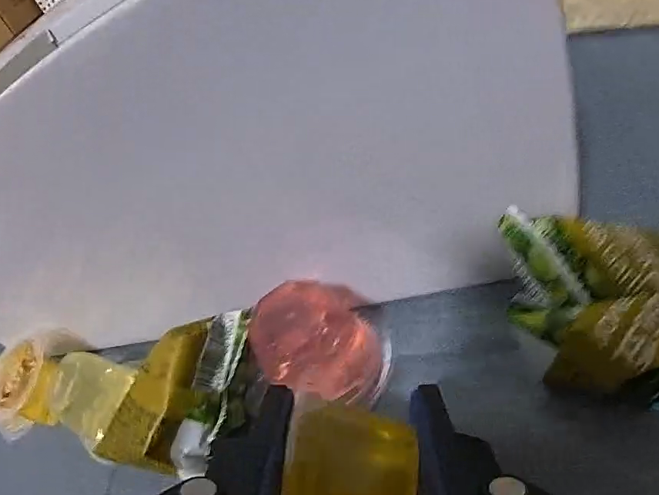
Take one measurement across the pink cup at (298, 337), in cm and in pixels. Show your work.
True size ≈ 4.4 cm
Edges: (248, 329), (387, 351)
Apparent size = √((387 - 248)² + (351 - 329)²) = 141 px
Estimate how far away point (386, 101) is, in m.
0.096
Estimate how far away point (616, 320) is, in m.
0.094
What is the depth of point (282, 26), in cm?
8.2
